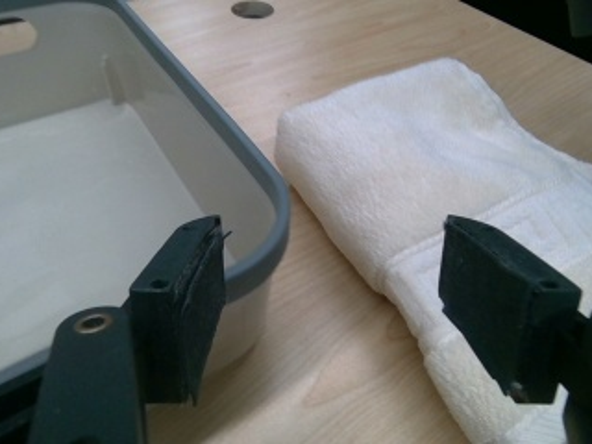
The point at [548, 152] lies at roughly 10.1 inches from the camera.
The point at [541, 426] lies at roughly 6.3 inches from the camera.
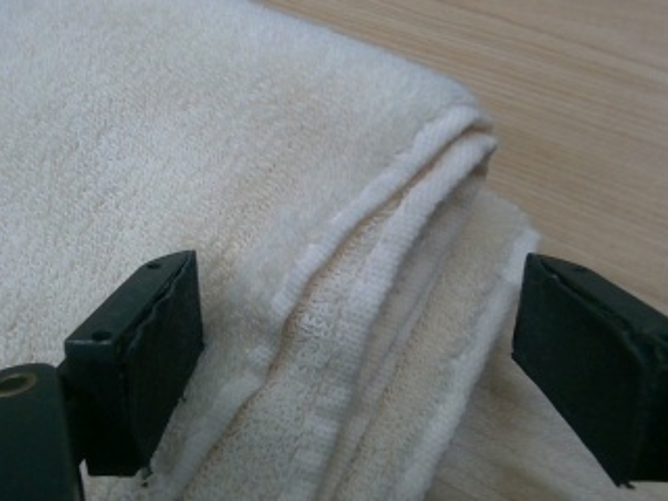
The point at [547, 211] lies at roughly 5.4 inches from the camera.
The point at [234, 451] lies at roughly 3.3 inches from the camera.
